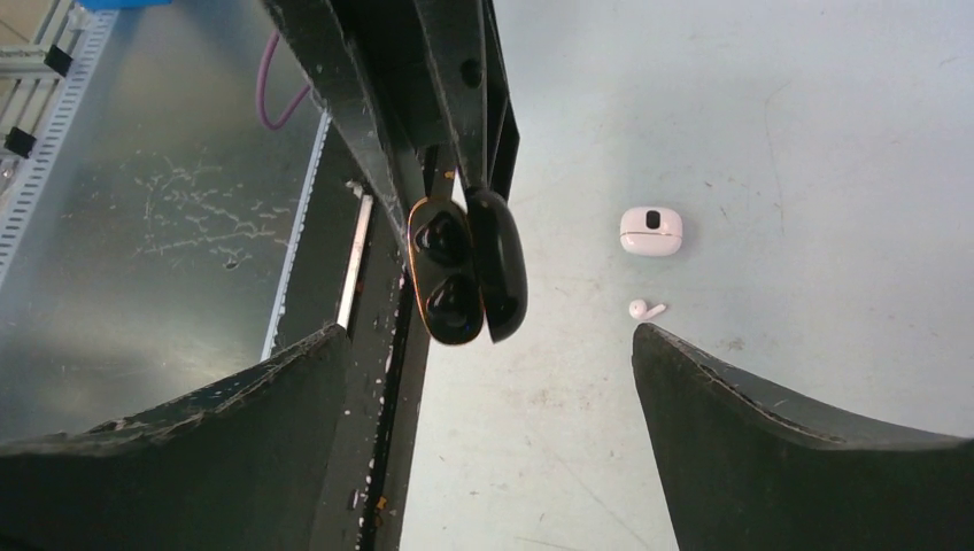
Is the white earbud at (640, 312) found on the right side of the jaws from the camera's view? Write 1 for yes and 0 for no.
1
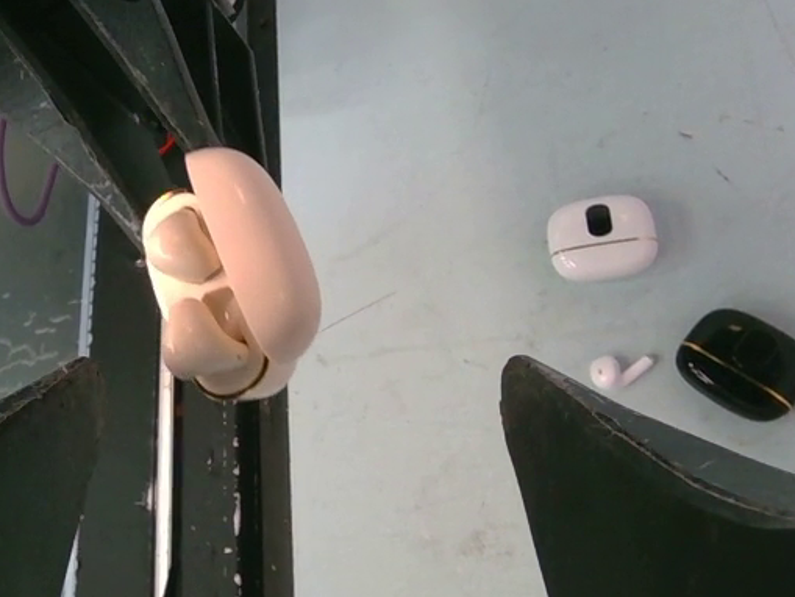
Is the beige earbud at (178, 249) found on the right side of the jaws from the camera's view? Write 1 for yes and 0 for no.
0
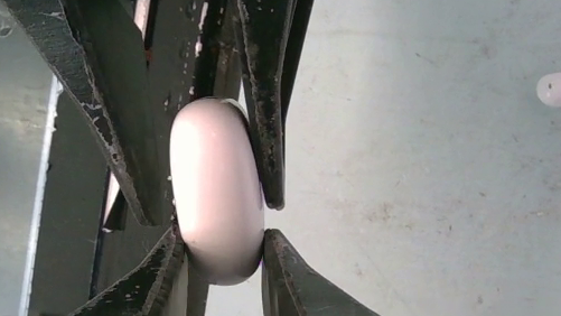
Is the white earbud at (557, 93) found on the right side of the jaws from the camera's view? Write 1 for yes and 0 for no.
1
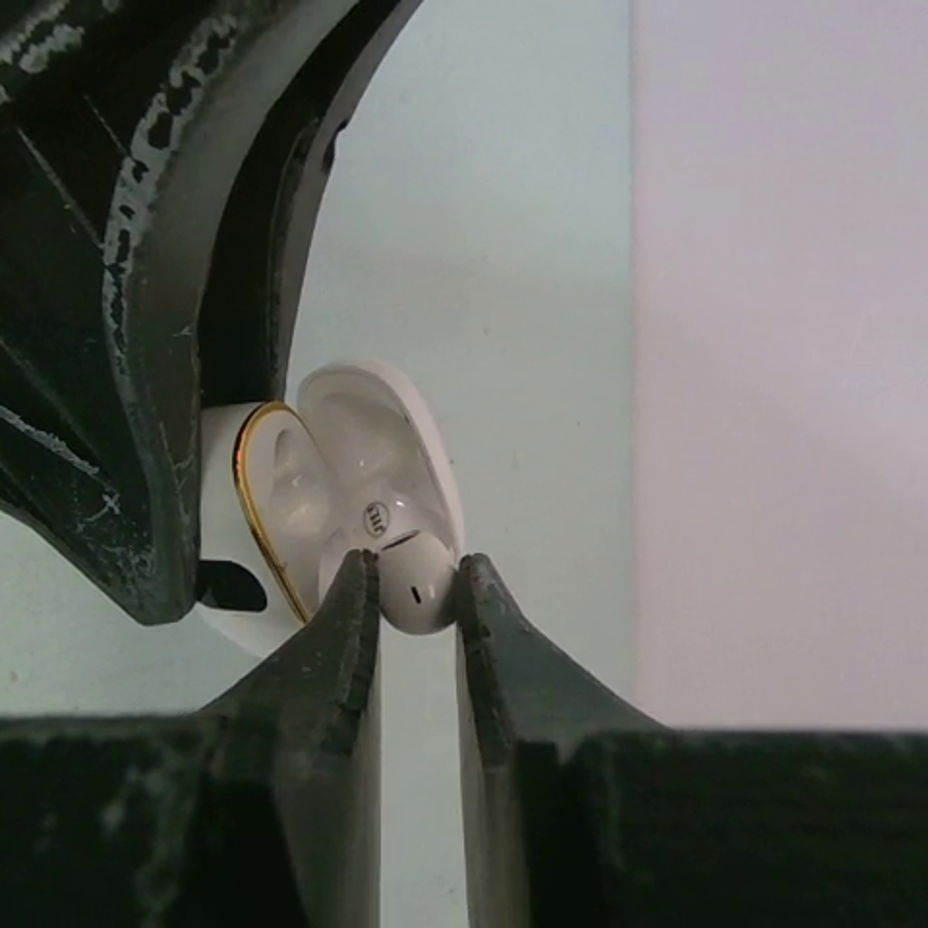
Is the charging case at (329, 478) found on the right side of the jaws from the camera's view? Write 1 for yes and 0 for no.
0
